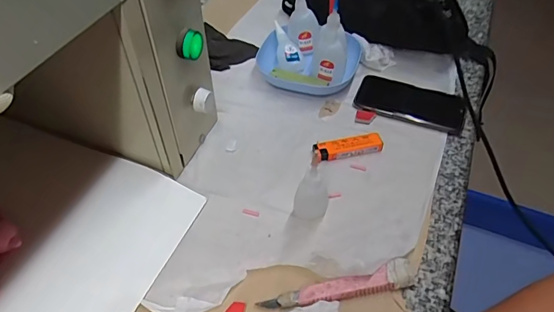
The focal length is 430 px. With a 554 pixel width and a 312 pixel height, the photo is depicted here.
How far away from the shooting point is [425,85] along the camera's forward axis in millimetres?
580

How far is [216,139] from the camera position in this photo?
0.522 meters

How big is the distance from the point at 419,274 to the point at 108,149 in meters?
0.355

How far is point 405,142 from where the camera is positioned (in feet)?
1.688

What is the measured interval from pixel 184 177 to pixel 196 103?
8.7cm

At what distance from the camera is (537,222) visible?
1.114 metres

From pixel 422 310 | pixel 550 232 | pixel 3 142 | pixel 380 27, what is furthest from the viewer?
pixel 550 232

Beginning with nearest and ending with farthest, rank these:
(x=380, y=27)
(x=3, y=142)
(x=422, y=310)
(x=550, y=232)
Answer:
(x=422, y=310), (x=3, y=142), (x=380, y=27), (x=550, y=232)

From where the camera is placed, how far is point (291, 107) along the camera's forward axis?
562 millimetres

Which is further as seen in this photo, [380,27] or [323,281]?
[380,27]

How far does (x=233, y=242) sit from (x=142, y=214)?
0.097 meters

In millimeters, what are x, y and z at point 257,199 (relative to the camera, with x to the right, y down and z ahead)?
(-22, 48, 463)

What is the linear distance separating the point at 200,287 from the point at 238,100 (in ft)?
0.868

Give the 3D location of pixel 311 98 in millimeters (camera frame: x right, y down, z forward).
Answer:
(46, -77, 567)

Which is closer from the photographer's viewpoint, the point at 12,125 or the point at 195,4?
the point at 195,4

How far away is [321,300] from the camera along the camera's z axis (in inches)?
14.96

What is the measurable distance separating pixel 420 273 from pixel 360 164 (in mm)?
140

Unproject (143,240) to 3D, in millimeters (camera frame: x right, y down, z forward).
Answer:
(-132, 83, 420)

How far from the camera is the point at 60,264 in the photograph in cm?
39.7

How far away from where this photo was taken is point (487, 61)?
0.631 meters

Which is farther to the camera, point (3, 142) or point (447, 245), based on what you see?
point (3, 142)

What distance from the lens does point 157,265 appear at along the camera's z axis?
411 millimetres

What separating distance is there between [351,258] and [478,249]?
0.980 meters
